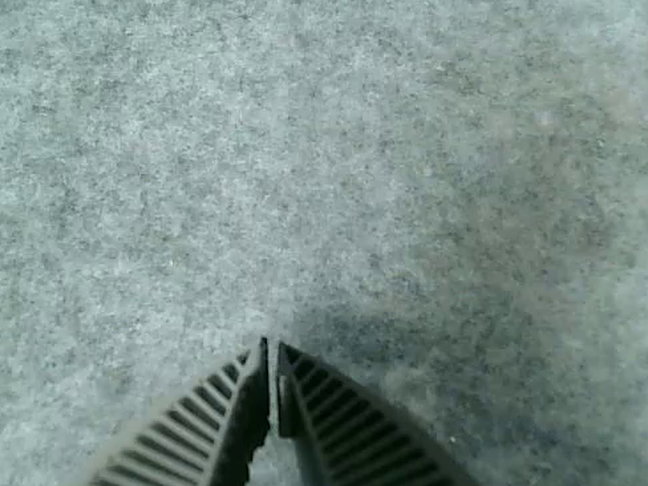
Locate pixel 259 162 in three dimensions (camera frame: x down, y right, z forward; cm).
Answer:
(-2.3, -1.9, 17.3)

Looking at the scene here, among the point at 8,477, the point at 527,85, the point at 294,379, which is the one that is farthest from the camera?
the point at 527,85

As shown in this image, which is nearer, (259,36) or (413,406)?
(413,406)

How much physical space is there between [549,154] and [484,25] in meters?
0.046

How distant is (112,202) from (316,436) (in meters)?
0.103

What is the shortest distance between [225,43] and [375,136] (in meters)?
0.055

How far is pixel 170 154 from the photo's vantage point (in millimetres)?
175

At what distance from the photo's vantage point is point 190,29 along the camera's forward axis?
187 mm

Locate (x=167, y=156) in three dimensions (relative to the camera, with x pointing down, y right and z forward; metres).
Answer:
(-0.025, -0.045, 0.175)

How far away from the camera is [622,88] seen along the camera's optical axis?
0.586ft

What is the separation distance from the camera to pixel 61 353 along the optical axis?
15.9 cm

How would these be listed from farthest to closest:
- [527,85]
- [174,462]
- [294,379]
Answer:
[527,85], [294,379], [174,462]

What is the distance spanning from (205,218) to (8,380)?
6.7cm

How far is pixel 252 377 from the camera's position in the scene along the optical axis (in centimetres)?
11.6

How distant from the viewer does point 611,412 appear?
0.152 meters

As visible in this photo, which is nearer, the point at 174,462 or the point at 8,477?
the point at 174,462

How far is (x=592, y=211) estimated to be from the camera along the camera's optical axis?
16.8 centimetres

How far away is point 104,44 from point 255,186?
68 mm

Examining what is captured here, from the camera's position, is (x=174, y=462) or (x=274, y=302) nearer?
(x=174, y=462)

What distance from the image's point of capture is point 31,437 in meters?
0.153

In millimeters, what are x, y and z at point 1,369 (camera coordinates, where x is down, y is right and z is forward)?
(34, -85, 158)

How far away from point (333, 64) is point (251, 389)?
10.8 centimetres

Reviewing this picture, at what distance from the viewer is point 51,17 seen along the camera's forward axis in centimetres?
18.9
